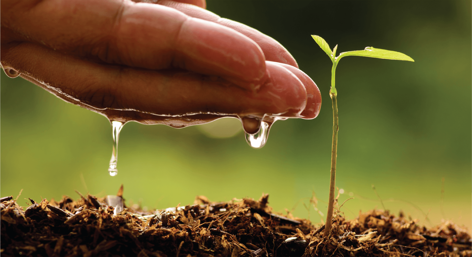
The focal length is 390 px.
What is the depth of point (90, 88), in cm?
9.8
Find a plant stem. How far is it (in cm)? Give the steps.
Pixel: (332, 154)
Opposite edges: (326, 236), (335, 61)
Apparent span = √((335 − 326)² + (236 − 61)²) = 175 px
Physical span ≈ 4.4 cm
Depth = focal length × physical span ÷ apparent span = 390 × 4.4 ÷ 175 = 9.8 cm
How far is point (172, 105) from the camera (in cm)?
9.4
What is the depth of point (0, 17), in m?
0.094
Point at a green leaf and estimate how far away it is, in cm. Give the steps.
Pixel: (376, 54)
Opposite edges: (339, 54), (414, 60)
Apparent span = √((414 − 339)² + (60 − 54)²) = 75 px
Physical span ≈ 1.8 cm
Depth = focal length × physical span ÷ apparent span = 390 × 1.8 ÷ 75 = 9.4 cm
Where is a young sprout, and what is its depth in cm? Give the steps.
Pixel: (334, 94)
Opposite edges: (324, 235), (357, 50)
Apparent span = √((357 − 324)² + (235 − 50)²) = 188 px
Physical span ≈ 4.6 cm
Depth = focal length × physical span ÷ apparent span = 390 × 4.6 ÷ 188 = 9.5 cm
